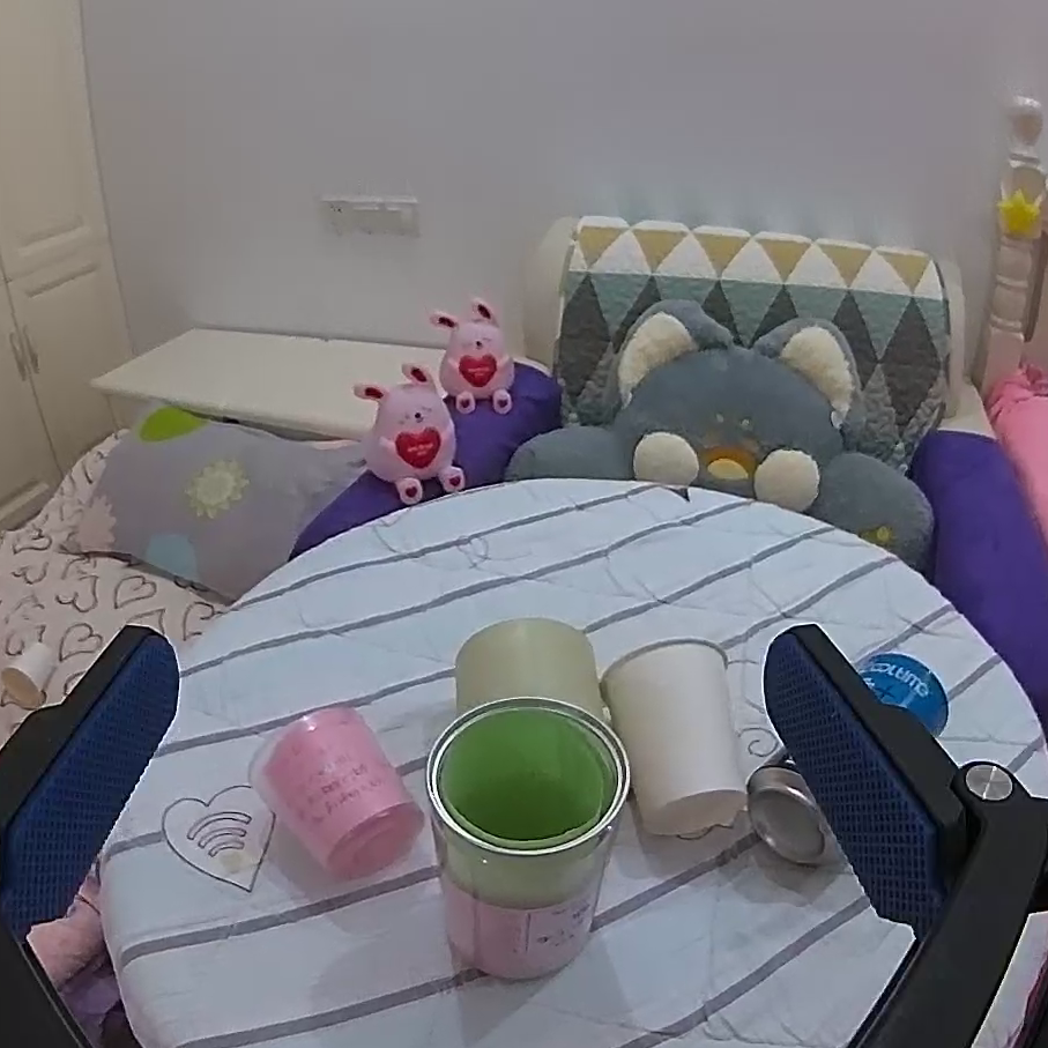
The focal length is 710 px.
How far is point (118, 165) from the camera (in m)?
1.769
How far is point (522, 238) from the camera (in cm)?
138.1
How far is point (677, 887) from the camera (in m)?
0.276
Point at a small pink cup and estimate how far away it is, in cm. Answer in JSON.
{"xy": [335, 790], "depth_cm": 28.9}
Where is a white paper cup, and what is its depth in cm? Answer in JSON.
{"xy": [676, 750], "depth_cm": 30.0}
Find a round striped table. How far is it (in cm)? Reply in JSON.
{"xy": [599, 1031], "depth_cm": 21.4}
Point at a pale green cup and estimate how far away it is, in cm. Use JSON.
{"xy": [526, 667], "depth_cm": 33.1}
